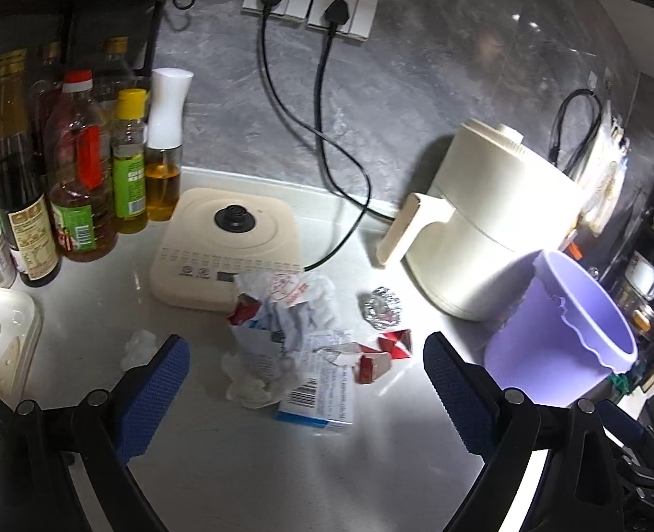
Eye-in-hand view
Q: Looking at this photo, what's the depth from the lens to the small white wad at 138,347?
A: Approx. 0.207 m.
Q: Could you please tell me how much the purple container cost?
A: I'm afraid the photo can't tell me what the purple container cost.
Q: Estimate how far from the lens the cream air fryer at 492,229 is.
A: Approx. 0.323 m.
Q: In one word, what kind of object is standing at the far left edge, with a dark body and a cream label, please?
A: Bottle
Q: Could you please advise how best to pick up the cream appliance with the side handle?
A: Grip its handle firmly.
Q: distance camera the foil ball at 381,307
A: Approx. 0.340 m.
